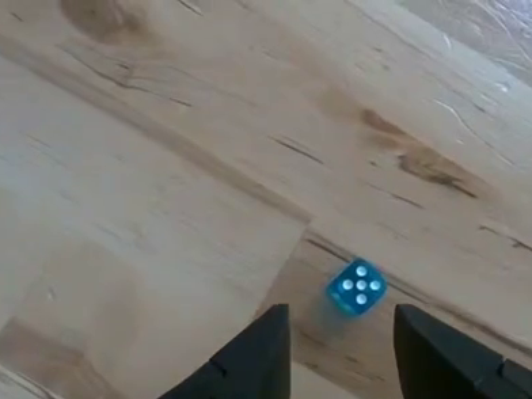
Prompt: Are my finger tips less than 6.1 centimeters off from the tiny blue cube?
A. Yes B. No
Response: A.

